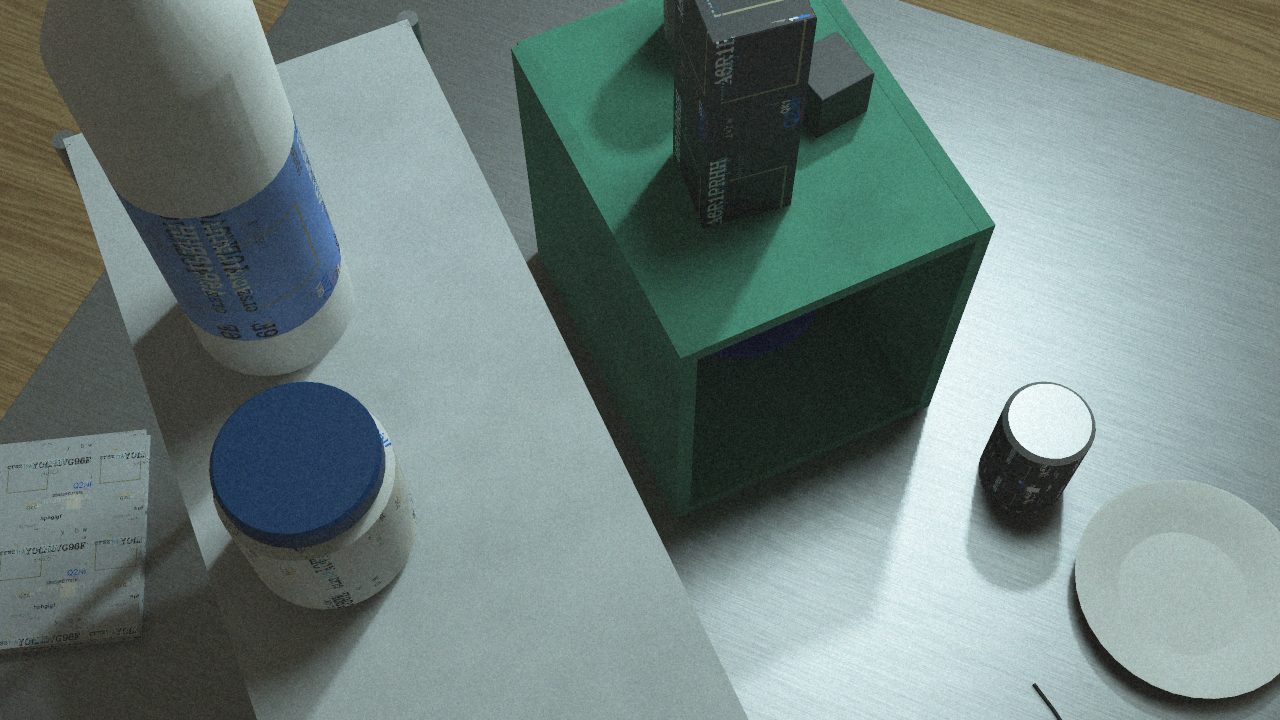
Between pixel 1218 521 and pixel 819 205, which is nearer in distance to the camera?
pixel 819 205

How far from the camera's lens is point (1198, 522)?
4.164 ft

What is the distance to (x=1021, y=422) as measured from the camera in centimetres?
120.2

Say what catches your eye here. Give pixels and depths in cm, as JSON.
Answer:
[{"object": "box", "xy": [740, 102], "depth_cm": 95.1}, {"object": "jar", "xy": [313, 495], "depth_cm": 67.4}]

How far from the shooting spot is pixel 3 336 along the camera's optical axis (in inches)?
89.55

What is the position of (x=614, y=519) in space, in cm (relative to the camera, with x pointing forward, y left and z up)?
(76.9, 1.3, -8.1)

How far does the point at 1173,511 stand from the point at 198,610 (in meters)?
0.819

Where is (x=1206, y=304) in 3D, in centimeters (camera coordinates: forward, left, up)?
(137.6, -51.6, 5.1)

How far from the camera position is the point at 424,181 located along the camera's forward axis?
86.6 centimetres

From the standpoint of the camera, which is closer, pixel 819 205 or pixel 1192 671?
pixel 819 205

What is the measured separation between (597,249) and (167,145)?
1.780 ft

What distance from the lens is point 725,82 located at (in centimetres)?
92.8

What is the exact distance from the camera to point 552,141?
113.9 centimetres

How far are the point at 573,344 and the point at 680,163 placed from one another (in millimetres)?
318

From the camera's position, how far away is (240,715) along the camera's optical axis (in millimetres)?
1211

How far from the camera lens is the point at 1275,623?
4.013ft

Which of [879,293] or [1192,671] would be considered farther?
[879,293]

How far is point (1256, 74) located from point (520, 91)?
172.4cm
